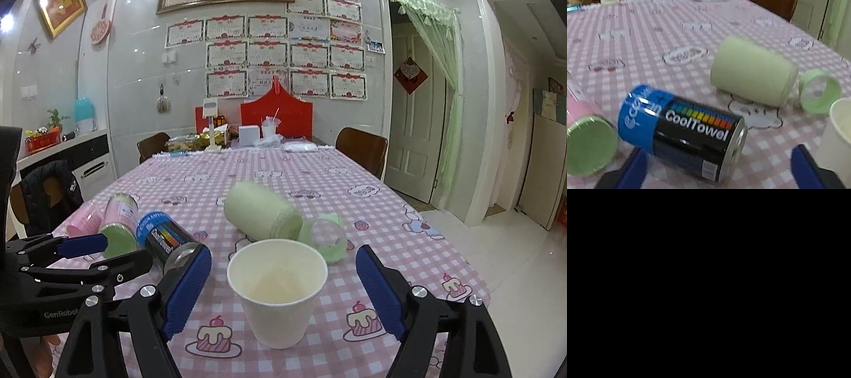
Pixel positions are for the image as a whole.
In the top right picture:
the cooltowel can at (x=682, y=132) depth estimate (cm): 18.2
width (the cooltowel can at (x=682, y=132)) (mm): 59
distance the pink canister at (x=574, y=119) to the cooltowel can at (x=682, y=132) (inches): 3.8
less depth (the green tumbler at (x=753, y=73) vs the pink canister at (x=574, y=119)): pink canister
